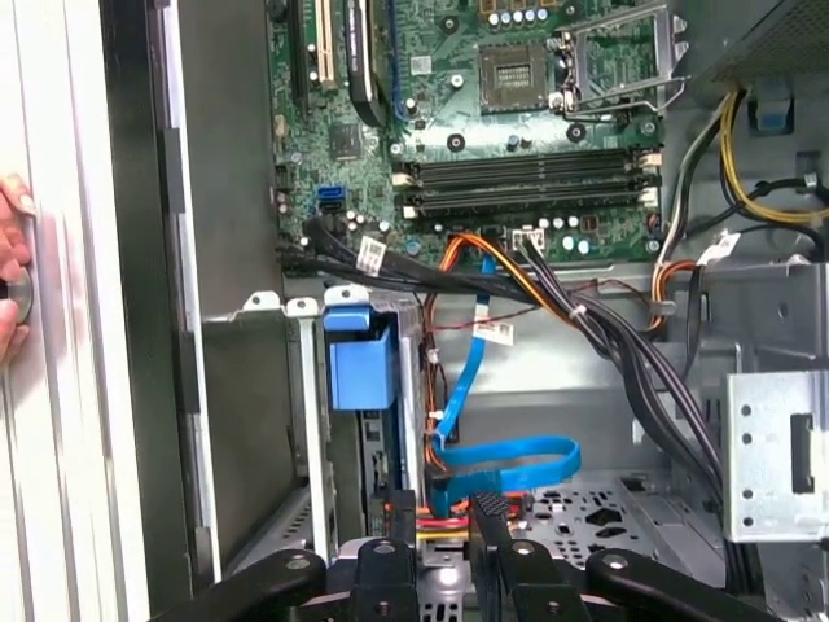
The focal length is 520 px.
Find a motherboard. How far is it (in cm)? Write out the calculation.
Location: (430, 119)
Endpoints: (275, 132), (661, 132)
Apparent size = 661 - 275 = 386 px
True size ~ 24.5 cm
Distance = focal length * true size / apparent size = 520 * 24.5 / 386 = 33.0 cm
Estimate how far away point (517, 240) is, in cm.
30.4
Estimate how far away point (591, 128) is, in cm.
32.0
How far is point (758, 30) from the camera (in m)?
0.227
